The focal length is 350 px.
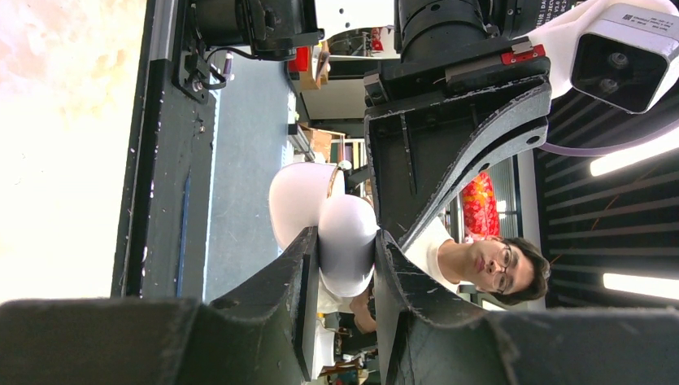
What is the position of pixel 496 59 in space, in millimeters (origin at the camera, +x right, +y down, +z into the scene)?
(83, -70, 183)

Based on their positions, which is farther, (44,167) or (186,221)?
(186,221)

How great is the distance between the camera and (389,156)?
0.212m

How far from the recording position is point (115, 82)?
12.23 inches

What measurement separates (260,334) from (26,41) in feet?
0.954

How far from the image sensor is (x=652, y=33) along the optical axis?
167mm

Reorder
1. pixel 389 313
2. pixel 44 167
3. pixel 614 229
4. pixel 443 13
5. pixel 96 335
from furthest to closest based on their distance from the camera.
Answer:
pixel 614 229
pixel 44 167
pixel 443 13
pixel 389 313
pixel 96 335

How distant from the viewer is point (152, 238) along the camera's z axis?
0.359m

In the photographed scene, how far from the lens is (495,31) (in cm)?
24.0

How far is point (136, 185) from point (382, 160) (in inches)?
10.42

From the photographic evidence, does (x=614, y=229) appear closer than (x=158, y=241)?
No

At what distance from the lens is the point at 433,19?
8.74 inches

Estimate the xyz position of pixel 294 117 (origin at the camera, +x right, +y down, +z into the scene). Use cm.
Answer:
(-12.6, -21.1, 99.4)

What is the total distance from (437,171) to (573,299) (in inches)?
161.47

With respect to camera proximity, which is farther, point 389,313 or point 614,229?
point 614,229

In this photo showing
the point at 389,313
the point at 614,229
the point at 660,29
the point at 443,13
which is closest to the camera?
the point at 389,313

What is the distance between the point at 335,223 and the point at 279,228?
0.033m

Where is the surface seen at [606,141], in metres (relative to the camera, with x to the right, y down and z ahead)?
(2.331, -0.447, 3.002)

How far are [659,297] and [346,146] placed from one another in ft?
10.055

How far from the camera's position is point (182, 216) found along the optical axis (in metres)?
0.415

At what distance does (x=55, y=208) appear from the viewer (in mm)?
252

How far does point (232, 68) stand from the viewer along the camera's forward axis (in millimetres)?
558

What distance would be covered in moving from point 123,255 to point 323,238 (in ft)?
0.908
